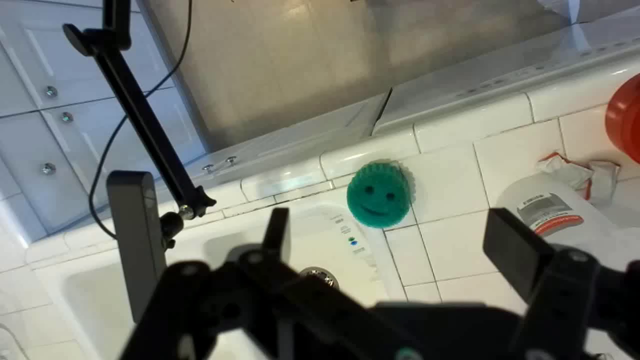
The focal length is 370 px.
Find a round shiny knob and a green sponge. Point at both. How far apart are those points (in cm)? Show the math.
Round shiny knob: pixel (47, 169), depth ≈ 93.0 cm
Green sponge: pixel (378, 198), depth ≈ 55.8 cm
Difference in the image plane ≈ 78.3 cm
Depth difference = 93.0 - 55.8 = 37.2 cm
Straight-line distance = sqrt(difference in the image plane^2 + depth difference^2) = sqrt(78.3^2 + 37.2^2) = 86.7 cm
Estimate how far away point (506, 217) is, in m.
0.146
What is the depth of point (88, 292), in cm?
93.0
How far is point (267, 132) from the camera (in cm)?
161.5
